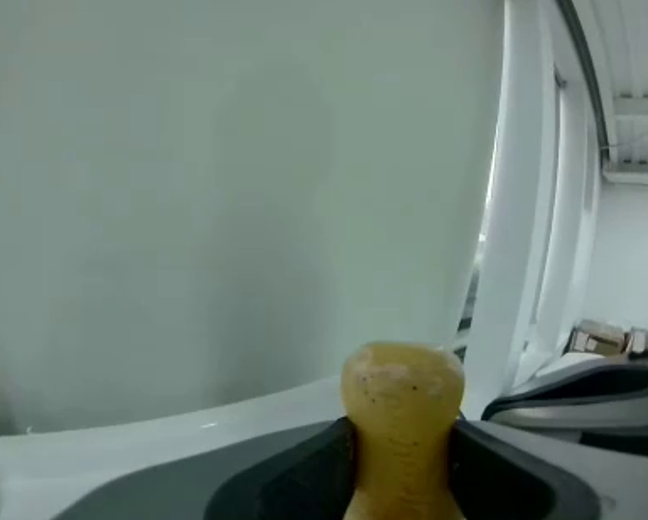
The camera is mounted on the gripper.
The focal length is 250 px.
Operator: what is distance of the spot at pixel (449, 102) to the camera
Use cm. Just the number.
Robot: 71.6
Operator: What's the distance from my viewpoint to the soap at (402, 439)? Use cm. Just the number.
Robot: 7.4
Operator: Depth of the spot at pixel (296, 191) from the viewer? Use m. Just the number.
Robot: 0.513
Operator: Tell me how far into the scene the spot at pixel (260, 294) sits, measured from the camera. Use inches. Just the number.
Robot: 19.7
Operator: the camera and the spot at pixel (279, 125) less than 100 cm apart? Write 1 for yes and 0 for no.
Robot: 1
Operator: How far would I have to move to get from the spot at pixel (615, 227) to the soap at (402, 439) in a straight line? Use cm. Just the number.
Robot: 430.3
